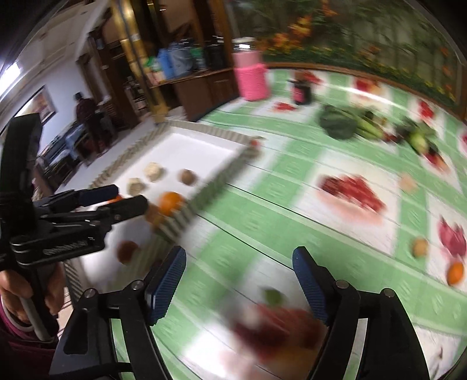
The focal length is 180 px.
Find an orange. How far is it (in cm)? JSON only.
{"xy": [171, 201], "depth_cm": 20.4}
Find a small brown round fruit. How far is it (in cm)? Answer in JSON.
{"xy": [187, 177], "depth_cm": 24.4}
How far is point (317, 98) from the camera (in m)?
0.398
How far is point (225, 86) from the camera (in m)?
1.262
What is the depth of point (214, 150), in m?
0.297
